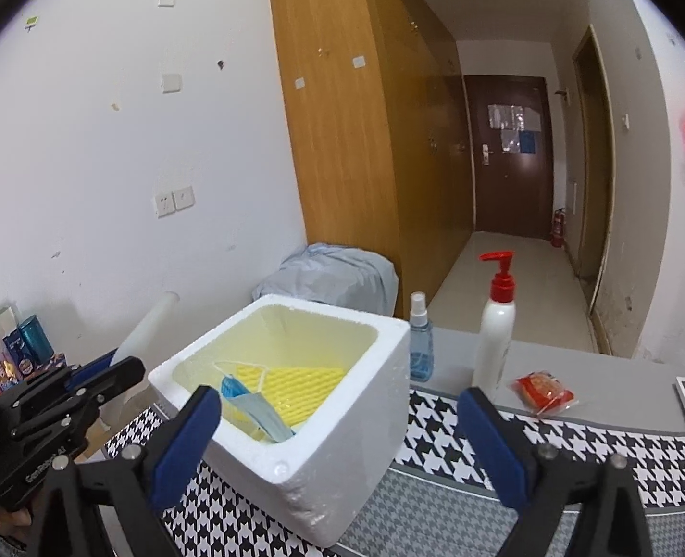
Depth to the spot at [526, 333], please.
5.2 ft.
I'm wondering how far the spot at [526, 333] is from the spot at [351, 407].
Roughly 6.0 ft in a straight line.
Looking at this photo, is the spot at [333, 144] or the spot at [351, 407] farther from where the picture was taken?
I'd go with the spot at [333, 144].
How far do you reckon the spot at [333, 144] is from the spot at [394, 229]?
Straight line: 1.8 ft.
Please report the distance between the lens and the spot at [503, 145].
Roughly 9.6 ft from the viewpoint.
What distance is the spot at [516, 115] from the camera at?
The spot at [516, 115] sits about 8.7 ft away.
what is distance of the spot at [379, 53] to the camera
3.6 ft from the camera.
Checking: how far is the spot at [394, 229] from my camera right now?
Its depth is about 4.7 ft.
